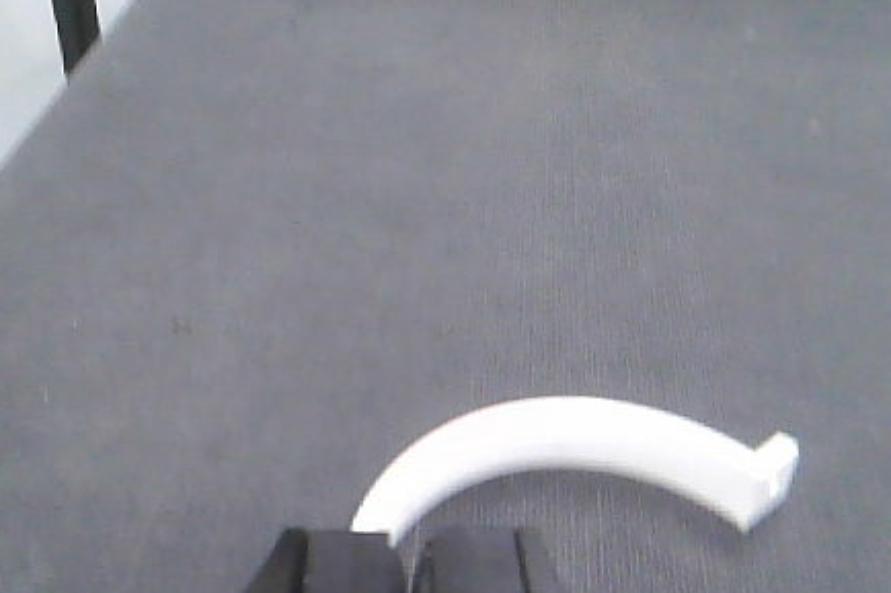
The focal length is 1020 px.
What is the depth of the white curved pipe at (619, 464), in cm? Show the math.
Real size: about 14.4 cm
Edges: (383, 473), (797, 458)
Apparent size = sqrt((797 - 383)^2 + (473 - 458)^2) = 414 px
Distance = focal length * real size / apparent size = 1020 * 14.4 / 414 = 35.5 cm
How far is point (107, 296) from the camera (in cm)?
45.9
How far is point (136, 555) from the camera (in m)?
0.348
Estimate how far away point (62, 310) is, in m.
0.451
